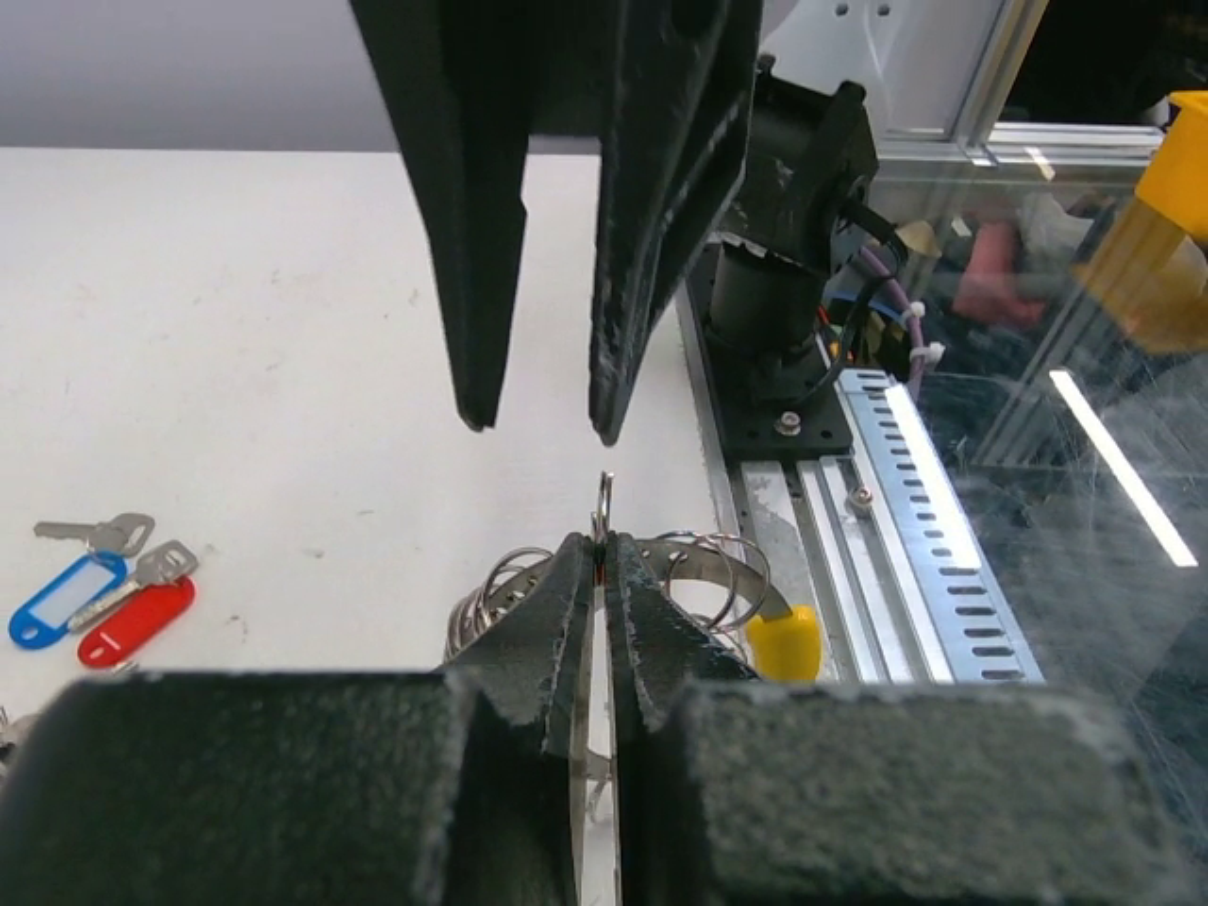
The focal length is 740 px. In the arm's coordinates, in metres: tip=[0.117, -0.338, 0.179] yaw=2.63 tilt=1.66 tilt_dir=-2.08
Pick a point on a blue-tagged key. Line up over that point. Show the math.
Blue-tagged key: pixel (40, 623)
Where the gripper would land: (597, 827)
Gap right in the image ≈ -0.232 m
Gap up in the image ≈ 0.069 m
Image right, in the arm's axes = (cos(yaw), sin(yaw)) = (cos(2.63), sin(2.63)) = (-0.872, 0.490)
Image up, in the arm's axes = (-sin(yaw), cos(yaw)) = (-0.490, -0.872)
Move = gap right × image right + gap up × image up = -0.232 × (-0.872, 0.490) + 0.069 × (-0.490, -0.872) = (0.168, -0.174) m
Target = tip + move = (0.117, -0.338) + (0.168, -0.174) = (0.285, -0.512) m
Distance to move = √(0.168² + (-0.174)²) = 0.242 m
Already lined up (within 0.02 m)? 0.242 ≥ 0.02, so no
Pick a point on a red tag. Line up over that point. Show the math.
Red tag: pixel (157, 604)
Where the gripper would land: (597, 827)
Gap right in the image ≈ -0.189 m
Gap up in the image ≈ 0.081 m
Image right, in the arm's axes = (cos(yaw), sin(yaw)) = (cos(2.63), sin(2.63)) = (-0.872, 0.490)
Image up, in the arm's axes = (-sin(yaw), cos(yaw)) = (-0.490, -0.872)
Move = gap right × image right + gap up × image up = -0.189 × (-0.872, 0.490) + 0.081 × (-0.490, -0.872) = (0.125, -0.163) m
Target = tip + move = (0.117, -0.338) + (0.125, -0.163) = (0.242, -0.501) m
Distance to move = √(0.125² + (-0.163)²) = 0.205 m
Already lined up (within 0.02 m)? 0.205 ≥ 0.02, so no
